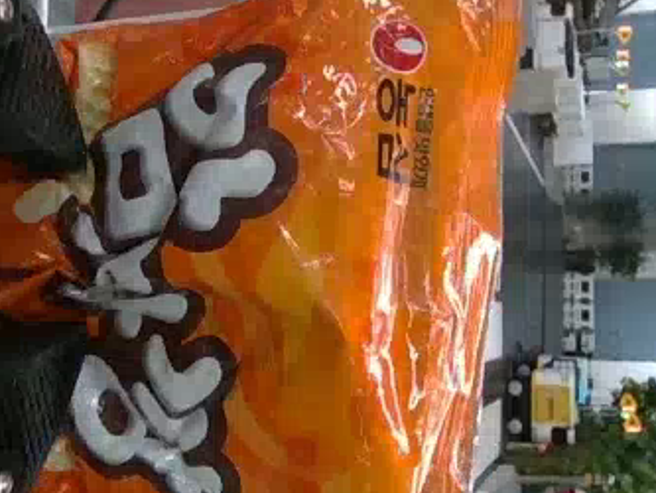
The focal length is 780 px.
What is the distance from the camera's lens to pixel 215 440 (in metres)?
0.152

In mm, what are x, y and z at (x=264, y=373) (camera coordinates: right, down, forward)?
(-12, 24, 147)

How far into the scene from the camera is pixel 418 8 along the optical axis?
0.154m

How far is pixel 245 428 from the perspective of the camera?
150mm

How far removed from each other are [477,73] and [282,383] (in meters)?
0.074

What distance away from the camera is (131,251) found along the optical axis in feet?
0.513

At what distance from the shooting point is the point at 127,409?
158mm

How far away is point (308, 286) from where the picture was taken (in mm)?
141

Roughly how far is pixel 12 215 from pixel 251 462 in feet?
0.234

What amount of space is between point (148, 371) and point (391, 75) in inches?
2.98

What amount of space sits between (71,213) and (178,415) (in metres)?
0.047

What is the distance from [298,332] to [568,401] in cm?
728.3

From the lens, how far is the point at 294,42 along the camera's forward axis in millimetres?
149

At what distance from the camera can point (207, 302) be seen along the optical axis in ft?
0.491

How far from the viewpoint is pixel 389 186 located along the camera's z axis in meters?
0.148

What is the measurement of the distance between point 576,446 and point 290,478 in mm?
7344

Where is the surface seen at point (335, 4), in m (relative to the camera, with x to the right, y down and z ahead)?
(0.002, -0.047, 0.149)

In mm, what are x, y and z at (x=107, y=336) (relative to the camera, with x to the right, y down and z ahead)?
(-45, 18, 160)
